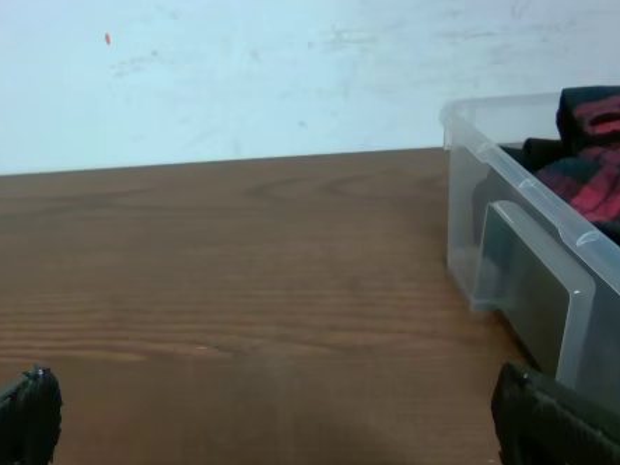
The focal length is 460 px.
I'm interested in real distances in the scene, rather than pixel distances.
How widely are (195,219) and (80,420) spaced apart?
247 millimetres

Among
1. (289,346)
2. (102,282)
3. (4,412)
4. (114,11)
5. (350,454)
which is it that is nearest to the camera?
(4,412)

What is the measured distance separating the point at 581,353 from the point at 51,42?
0.60 metres

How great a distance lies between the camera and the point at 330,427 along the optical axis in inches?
10.72

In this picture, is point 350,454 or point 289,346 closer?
point 350,454

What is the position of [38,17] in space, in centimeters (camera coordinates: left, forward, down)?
(31.7, 49.7, -25.2)

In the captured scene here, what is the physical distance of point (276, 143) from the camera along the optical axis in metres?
0.61

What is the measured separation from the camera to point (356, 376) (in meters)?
0.30

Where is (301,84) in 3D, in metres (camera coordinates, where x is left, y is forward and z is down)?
(0.012, 0.567, -0.184)

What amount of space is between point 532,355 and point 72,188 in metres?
0.53

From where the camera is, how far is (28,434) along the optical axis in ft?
0.27

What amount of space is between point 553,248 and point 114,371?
282 mm

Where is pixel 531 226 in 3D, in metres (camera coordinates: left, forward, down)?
(-0.114, 0.248, -0.003)

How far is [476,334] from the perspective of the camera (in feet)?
1.10

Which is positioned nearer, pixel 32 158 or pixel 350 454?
pixel 350 454

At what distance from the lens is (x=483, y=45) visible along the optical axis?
56.1 cm

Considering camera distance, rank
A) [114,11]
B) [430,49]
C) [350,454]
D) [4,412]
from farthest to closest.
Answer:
[430,49]
[114,11]
[350,454]
[4,412]

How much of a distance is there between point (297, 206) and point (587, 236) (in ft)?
1.08

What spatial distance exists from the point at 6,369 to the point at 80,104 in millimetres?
369

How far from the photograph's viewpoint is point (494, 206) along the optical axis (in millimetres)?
290

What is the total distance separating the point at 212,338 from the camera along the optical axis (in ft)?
1.10

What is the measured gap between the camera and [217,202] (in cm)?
51.0

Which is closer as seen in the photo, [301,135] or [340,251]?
[340,251]
